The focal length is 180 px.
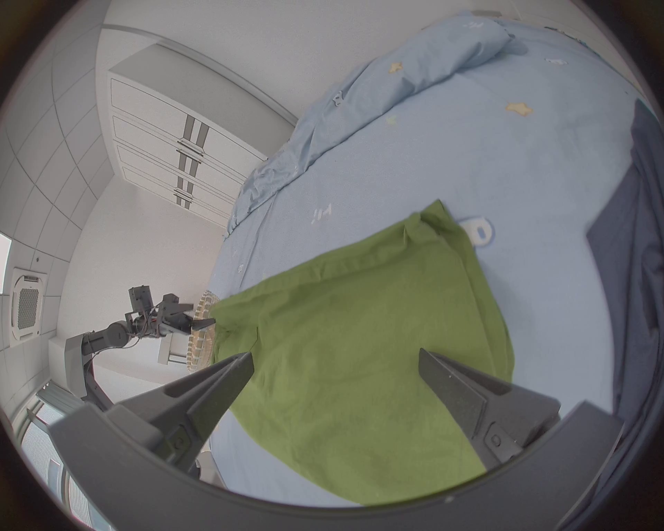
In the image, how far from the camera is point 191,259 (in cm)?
222.0

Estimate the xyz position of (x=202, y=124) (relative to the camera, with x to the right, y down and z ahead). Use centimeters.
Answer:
(-84.1, -92.7, 81.9)

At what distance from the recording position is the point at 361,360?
5.06 inches

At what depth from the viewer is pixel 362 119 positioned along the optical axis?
0.329 metres

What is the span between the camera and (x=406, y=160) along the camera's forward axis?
211 millimetres

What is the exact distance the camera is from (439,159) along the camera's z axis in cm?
17.3

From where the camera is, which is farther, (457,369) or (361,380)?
(361,380)

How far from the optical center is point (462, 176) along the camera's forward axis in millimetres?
145

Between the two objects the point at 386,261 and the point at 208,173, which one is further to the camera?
the point at 208,173

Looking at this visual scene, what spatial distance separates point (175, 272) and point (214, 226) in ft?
3.037

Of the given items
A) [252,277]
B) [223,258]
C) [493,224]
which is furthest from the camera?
[223,258]

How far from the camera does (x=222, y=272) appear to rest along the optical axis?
31.68 inches

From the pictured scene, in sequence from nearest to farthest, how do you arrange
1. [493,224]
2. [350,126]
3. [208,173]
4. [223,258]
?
[493,224] → [350,126] → [223,258] → [208,173]

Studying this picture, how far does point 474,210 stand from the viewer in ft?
0.424

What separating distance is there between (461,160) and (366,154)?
0.585 feet

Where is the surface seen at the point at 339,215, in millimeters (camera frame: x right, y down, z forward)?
(13, -79, 272)

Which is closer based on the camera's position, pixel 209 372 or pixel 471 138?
pixel 209 372

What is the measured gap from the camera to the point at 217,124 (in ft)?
2.730

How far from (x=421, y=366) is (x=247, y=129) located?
4.879 feet

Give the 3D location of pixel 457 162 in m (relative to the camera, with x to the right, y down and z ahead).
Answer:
(0.138, -0.113, 0.154)

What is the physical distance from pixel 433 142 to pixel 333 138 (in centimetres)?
28.2

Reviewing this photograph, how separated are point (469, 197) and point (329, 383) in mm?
210

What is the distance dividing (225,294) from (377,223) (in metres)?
0.608
